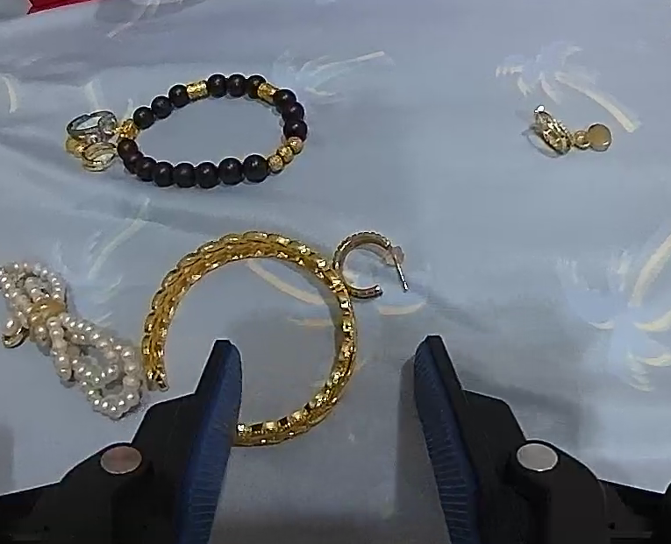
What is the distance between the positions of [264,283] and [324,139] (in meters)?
0.06

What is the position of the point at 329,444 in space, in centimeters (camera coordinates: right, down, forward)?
(-0.1, 4.1, 12.4)

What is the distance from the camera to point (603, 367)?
12.1cm

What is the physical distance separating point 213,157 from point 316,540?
0.409ft

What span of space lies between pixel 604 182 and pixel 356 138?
0.262 ft

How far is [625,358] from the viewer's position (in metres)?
0.12

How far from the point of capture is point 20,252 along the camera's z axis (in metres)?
0.17

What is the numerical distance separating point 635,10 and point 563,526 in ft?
0.70

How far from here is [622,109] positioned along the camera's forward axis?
162mm

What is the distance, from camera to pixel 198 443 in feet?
0.29

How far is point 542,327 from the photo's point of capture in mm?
130

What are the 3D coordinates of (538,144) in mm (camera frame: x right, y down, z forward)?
(64, -39, 160)

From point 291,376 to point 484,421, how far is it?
0.06 metres

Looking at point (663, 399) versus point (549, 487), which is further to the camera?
point (663, 399)

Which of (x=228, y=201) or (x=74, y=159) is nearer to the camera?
(x=228, y=201)

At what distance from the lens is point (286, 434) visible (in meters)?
0.12

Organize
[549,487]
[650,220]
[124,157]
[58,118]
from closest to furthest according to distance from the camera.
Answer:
[549,487], [650,220], [124,157], [58,118]

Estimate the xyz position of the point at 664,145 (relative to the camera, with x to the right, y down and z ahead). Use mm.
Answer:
(108, -39, 152)

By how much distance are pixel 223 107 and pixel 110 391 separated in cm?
11.0

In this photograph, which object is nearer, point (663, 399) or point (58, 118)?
point (663, 399)

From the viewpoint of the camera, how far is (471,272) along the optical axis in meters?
0.14

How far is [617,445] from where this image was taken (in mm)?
111

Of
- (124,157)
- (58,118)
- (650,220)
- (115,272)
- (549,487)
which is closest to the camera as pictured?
(549,487)
